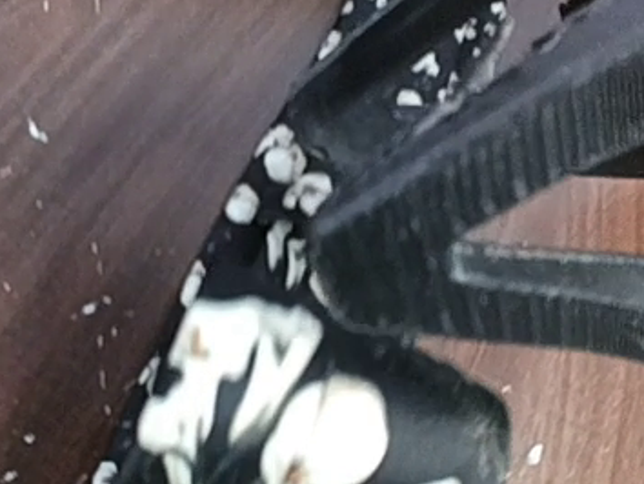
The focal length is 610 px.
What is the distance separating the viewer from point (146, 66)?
185mm

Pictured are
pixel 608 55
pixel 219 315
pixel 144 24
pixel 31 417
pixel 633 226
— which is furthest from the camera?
pixel 633 226

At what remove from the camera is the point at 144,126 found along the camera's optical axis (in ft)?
0.57

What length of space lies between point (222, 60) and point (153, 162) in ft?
0.17

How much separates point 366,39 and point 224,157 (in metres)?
0.09

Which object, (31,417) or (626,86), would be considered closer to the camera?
(626,86)

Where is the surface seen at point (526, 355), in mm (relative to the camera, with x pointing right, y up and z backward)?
(70, -37, -197)

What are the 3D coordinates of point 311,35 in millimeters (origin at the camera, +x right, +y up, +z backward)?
(-3, 79, -225)

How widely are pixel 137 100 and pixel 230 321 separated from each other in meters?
0.12

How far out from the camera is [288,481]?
0.258 feet

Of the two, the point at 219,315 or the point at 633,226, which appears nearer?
the point at 219,315

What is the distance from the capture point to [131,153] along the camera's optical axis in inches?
6.59

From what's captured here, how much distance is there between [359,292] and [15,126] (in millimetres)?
132

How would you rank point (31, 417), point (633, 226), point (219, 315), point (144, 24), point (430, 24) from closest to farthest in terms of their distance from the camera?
point (219, 315)
point (430, 24)
point (31, 417)
point (144, 24)
point (633, 226)

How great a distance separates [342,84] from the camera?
0.341ft

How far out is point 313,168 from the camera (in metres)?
0.18

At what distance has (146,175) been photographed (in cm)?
16.6

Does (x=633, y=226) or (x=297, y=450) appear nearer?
(x=297, y=450)

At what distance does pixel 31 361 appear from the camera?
0.424ft

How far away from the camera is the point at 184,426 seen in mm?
77

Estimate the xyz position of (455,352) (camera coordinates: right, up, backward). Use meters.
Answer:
(0.042, -0.033, -0.185)

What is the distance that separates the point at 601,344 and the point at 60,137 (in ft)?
0.48
